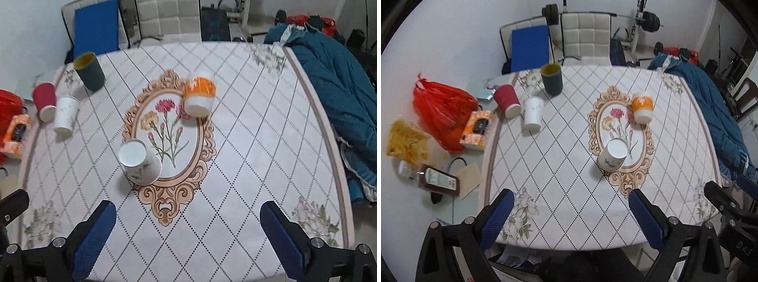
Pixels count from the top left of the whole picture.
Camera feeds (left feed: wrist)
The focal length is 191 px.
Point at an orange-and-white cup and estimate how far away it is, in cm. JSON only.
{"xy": [199, 96], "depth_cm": 40.4}
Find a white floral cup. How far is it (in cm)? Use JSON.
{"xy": [140, 162], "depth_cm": 31.8}
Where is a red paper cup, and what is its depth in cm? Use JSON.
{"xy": [44, 100], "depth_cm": 43.9}
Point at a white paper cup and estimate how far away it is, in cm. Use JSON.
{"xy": [66, 114], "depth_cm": 41.9}
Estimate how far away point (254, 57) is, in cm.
55.1
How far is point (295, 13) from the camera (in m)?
1.75
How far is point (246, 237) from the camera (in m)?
0.33
